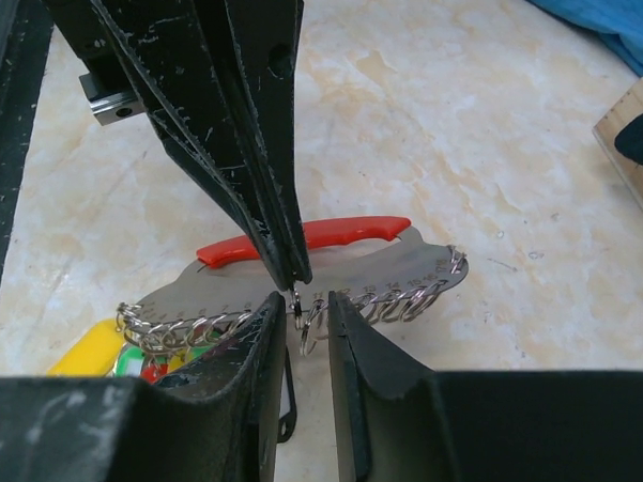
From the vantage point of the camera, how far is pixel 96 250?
0.761ft

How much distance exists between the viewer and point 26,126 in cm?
28.6

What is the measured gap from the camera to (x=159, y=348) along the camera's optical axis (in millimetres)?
161

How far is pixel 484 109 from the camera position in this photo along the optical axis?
32.6cm

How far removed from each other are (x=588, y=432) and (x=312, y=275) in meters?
0.139

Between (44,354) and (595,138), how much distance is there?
1.296 feet

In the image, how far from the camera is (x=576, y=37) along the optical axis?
38.8 centimetres

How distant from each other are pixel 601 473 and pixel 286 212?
115 mm

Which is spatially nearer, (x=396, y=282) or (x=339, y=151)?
(x=396, y=282)

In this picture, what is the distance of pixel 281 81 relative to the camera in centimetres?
11.8

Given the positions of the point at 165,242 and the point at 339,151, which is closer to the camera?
the point at 165,242

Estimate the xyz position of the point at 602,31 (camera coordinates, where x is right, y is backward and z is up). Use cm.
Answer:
(25.0, -37.1, 18.6)

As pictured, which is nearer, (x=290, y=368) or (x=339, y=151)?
(x=290, y=368)

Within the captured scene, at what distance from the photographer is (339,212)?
26.4 cm

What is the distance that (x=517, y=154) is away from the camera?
1.006 ft

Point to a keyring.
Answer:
[306, 331]

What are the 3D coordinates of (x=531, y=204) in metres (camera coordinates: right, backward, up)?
(0.143, -0.285, 0.025)

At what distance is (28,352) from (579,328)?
0.979 ft
